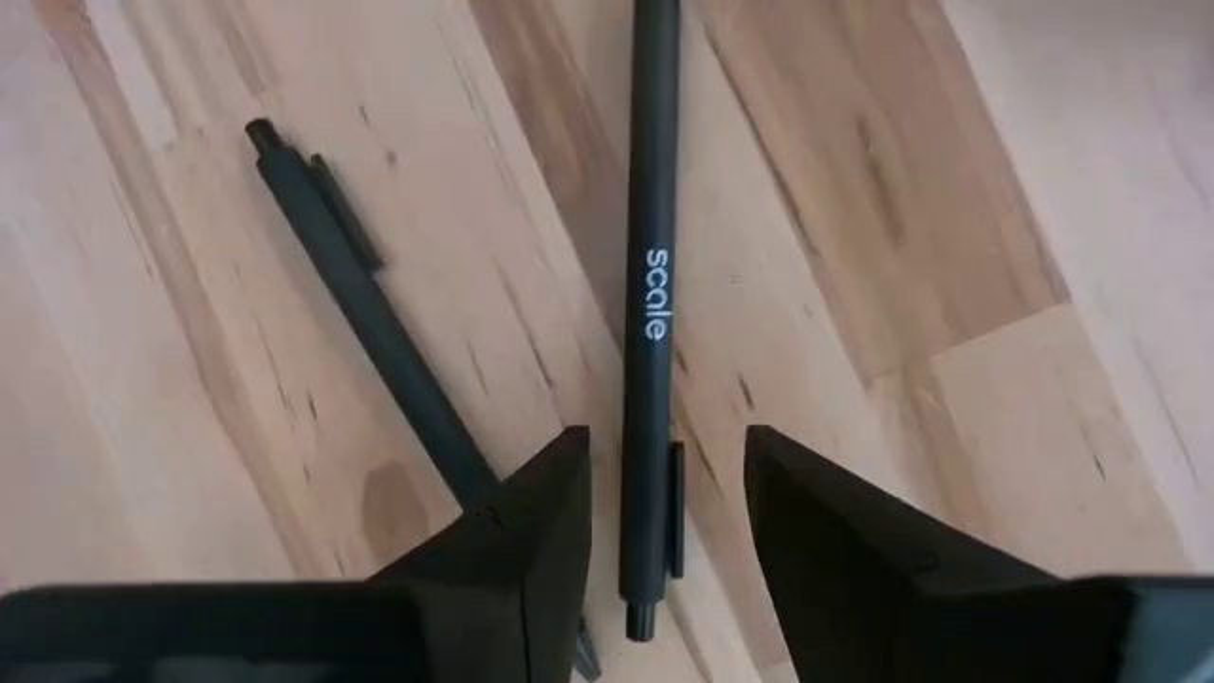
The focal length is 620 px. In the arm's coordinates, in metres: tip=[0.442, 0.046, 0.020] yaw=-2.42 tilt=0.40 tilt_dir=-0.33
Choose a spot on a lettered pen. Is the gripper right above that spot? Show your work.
Lettered pen: at (651, 325)
Where the gripper would land: (689, 427)
Gap right in the picture ≈ -0.008 m
Gap up in the picture ≈ 0.021 m
Picture right, in the arm's axes = (cos(yaw), sin(yaw)) = (cos(-2.42), sin(-2.42)) = (-0.751, -0.661)
Picture up, in the arm's axes = (-sin(yaw), cos(yaw)) = (0.661, -0.751)
Move = gap right · picture right + gap up · picture up = -0.008 · (-0.751, -0.661) + 0.021 · (0.661, -0.751) = (0.020, -0.010) m
Goal = tip + move = (0.442, 0.046) + (0.020, -0.010) = (0.462, 0.036) m
Distance to move = √(0.020² + (-0.010)²) = 0.022 m
Lined up (within 0.02 m)? 0.022 ≥ 0.02, so no
